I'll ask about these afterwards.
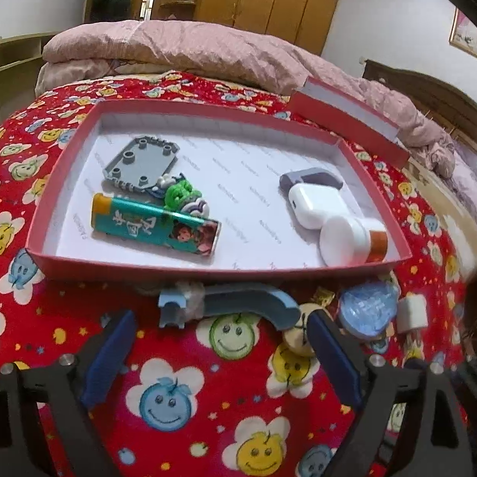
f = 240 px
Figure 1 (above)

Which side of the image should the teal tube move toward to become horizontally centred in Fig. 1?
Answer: Right.
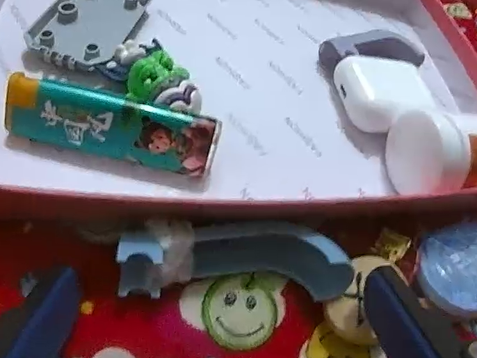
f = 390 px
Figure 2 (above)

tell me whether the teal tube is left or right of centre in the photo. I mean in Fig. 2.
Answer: Left.
